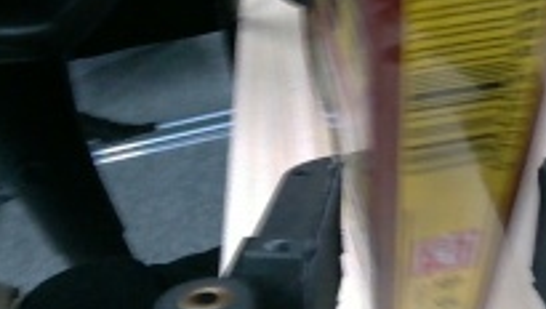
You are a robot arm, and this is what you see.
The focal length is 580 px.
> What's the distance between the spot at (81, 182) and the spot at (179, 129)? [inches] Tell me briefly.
About 33.5 inches apart.
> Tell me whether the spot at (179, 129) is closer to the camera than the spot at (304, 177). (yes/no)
no
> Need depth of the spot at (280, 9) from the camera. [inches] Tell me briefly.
12.7 inches.
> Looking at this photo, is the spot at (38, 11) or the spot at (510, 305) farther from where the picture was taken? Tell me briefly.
Farther: the spot at (38, 11)
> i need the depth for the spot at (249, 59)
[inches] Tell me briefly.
The camera is 11.8 inches from the spot at (249, 59).
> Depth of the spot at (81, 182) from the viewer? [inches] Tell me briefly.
It's 18.5 inches away.
